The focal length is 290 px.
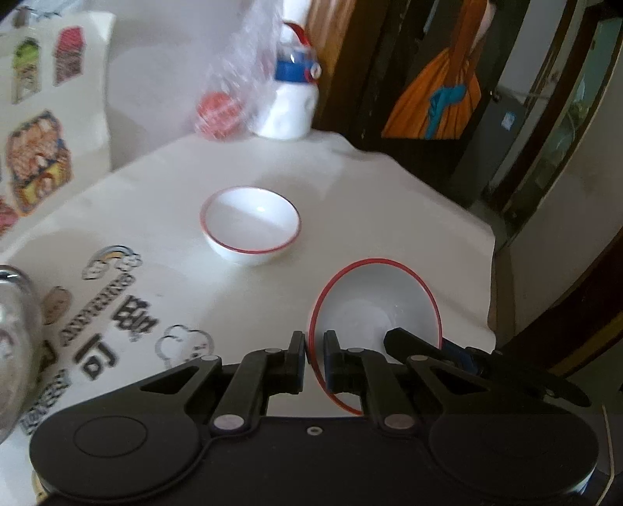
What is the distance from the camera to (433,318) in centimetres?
16.6

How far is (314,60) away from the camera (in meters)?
0.367

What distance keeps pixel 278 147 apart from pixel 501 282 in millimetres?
1434

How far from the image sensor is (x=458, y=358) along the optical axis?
0.556 ft

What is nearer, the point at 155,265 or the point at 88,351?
the point at 88,351

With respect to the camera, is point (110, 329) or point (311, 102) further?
point (311, 102)

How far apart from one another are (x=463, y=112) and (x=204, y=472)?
1.339 metres

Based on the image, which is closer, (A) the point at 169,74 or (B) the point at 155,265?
(B) the point at 155,265

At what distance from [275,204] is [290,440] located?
25.6 cm

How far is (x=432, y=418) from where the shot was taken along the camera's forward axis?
6.0 cm

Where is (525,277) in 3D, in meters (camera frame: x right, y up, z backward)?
(1.032, -0.045, -1.152)

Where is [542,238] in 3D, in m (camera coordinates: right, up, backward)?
(1.124, 0.151, -1.108)

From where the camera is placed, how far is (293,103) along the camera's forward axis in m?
0.394

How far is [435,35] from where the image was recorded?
573 millimetres

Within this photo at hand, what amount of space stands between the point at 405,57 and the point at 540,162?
5.933ft

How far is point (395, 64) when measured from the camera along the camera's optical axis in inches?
23.63

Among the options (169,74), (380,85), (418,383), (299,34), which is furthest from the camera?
(380,85)

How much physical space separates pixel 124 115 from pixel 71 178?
0.109m

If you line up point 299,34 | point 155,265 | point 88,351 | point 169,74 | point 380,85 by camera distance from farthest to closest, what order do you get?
1. point 380,85
2. point 299,34
3. point 169,74
4. point 155,265
5. point 88,351

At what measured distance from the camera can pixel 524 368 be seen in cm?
15.4

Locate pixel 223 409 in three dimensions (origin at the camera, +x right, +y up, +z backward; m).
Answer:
(-0.023, -0.035, -0.064)

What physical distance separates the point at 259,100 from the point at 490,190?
2.338m

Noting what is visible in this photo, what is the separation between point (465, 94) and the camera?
2.912ft
